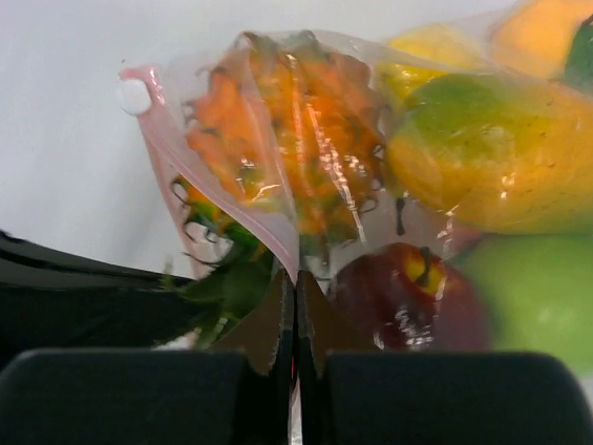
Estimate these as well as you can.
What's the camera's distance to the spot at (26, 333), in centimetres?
14.3

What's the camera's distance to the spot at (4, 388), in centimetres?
3.3

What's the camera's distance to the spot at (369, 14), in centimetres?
33.3

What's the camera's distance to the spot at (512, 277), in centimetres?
18.5

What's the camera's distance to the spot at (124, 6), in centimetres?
38.3

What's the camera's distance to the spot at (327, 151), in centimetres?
16.9

